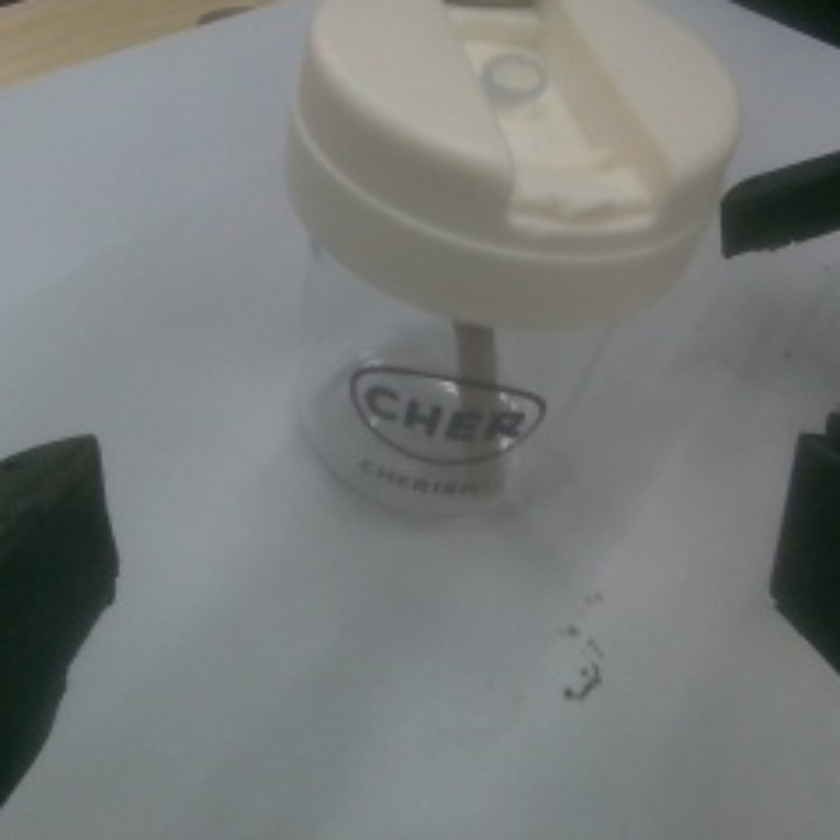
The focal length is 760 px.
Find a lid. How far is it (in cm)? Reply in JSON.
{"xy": [474, 162], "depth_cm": 11.2}
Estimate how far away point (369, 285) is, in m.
0.141
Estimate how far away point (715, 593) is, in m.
0.204
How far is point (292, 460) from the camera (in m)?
0.212
